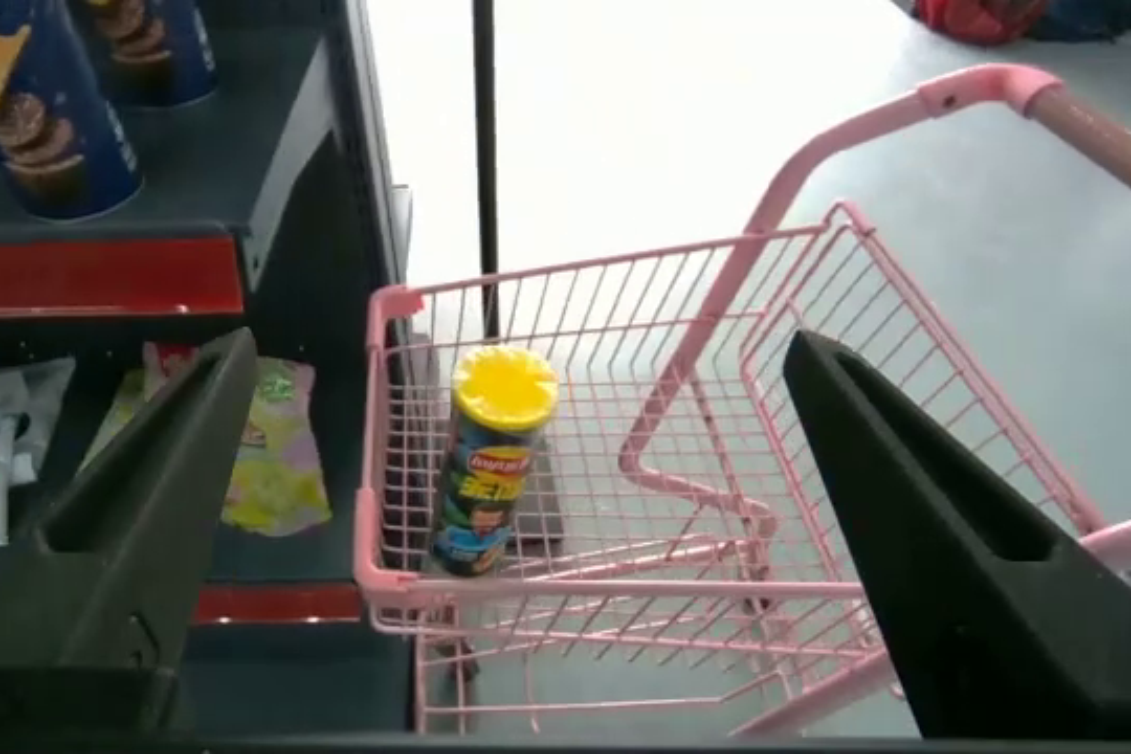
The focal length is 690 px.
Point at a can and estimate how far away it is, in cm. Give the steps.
Pixel: (505, 384)
Edge pixels: (446, 455), (528, 467)
Size in pixels = √((528 − 446)² + (467 − 455)²) = 83 px
Physical size ≈ 5.8 cm
Distance = focal length × physical size / size in pixels = 690 × 5.8 / 83 = 48.2 cm
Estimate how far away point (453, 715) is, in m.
1.000
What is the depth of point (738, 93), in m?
2.619
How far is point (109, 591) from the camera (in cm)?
7.4
